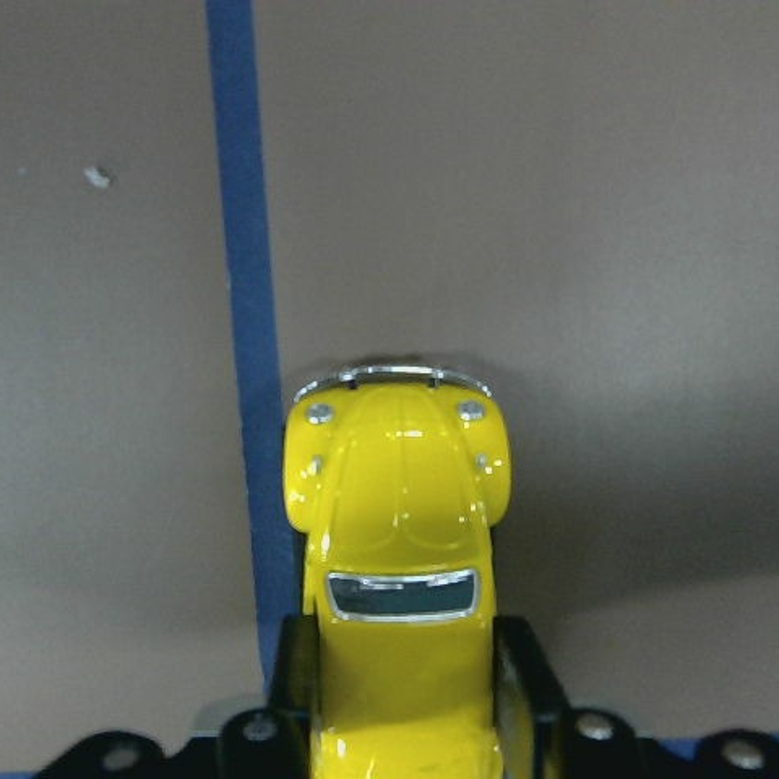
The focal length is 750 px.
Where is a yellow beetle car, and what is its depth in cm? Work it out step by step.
Position in the image: (396, 458)
Edges: (304, 572), (492, 572)
Span in pixels = 492 - 304 = 188 px
Actual span: about 3.8 cm
Distance from the camera = focal length * actual span / span in pixels = 750 * 3.8 / 188 = 15.2 cm
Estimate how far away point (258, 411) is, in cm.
17.5
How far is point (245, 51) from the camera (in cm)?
16.2
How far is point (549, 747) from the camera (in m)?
0.117
